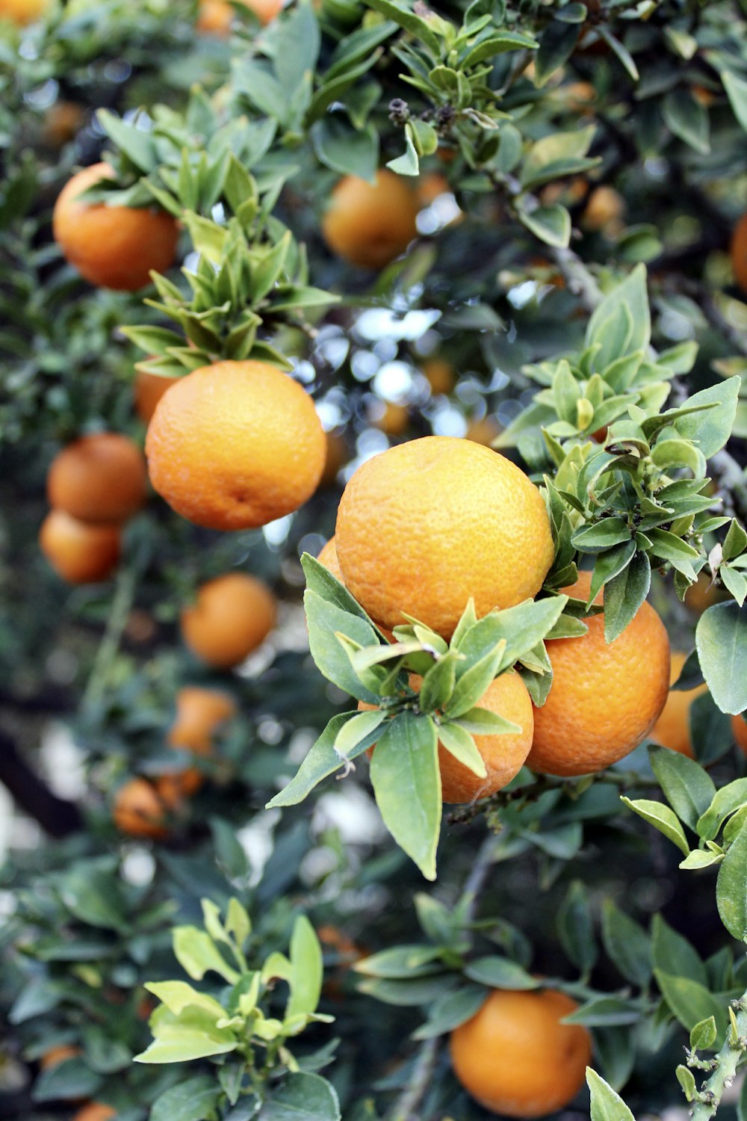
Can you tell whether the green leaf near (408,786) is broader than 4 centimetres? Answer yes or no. no
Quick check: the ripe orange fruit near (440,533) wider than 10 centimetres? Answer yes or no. no
